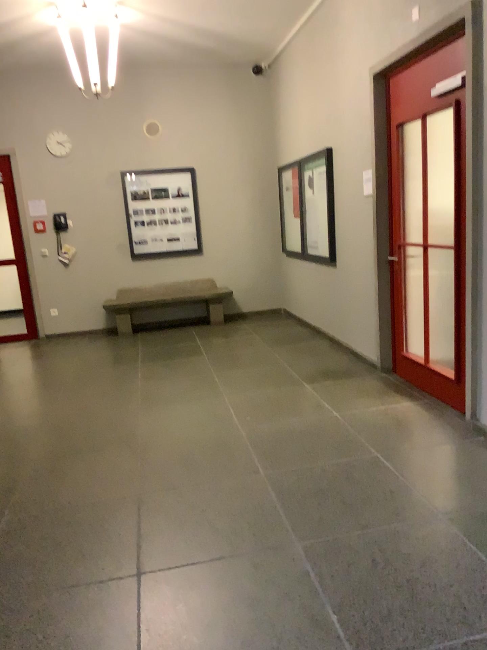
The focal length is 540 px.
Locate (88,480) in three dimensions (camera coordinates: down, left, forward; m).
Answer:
(0.91, 0.86, 3.03)

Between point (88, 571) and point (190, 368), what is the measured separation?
281 cm

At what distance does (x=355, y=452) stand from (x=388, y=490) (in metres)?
0.44

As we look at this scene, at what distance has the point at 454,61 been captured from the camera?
3.13 meters

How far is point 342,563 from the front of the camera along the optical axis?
2.16 meters

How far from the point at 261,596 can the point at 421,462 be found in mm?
1286

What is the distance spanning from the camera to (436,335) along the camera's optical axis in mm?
3852

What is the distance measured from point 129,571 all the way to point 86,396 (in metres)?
2.39

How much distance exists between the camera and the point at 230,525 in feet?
8.16

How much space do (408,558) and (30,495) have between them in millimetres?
1971

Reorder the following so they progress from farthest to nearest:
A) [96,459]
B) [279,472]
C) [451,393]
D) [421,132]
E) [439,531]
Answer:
[421,132] → [451,393] → [96,459] → [279,472] → [439,531]

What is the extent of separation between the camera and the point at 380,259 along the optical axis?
4379 mm

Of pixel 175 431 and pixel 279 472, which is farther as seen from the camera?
pixel 175 431

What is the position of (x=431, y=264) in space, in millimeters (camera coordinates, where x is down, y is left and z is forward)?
(-382, -1342, 3822)

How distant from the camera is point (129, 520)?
2.59 metres

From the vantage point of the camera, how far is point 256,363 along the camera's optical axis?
4984mm

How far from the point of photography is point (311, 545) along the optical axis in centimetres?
229

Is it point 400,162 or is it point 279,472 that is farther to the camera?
point 400,162

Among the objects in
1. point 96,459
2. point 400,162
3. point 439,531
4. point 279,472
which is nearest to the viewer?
point 439,531

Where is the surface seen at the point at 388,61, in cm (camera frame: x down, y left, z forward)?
(-184, -105, 387)

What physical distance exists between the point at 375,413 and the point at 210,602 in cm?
193

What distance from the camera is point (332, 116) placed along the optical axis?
16.4ft
